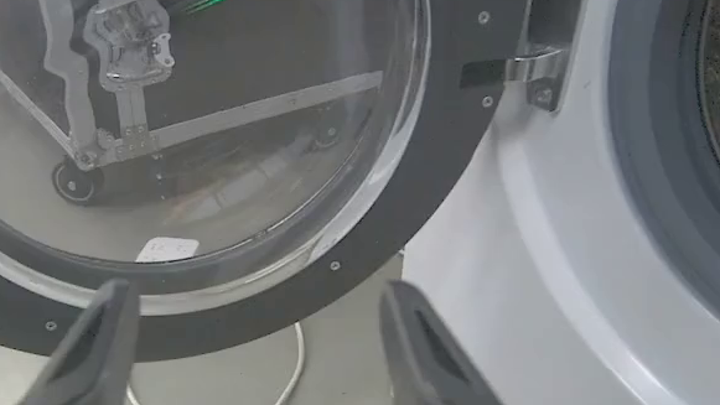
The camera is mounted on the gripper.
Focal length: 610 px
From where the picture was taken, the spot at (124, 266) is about 34.2 centimeters away.
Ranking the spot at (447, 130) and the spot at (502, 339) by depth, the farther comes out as the spot at (502, 339).
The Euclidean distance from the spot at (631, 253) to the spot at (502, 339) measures 13.7 centimeters.
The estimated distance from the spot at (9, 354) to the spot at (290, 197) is 64.2 centimeters.
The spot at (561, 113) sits 46.5 centimeters from the camera.
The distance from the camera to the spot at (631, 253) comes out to 45.1 centimeters.
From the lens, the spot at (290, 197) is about 36.0 centimeters away.
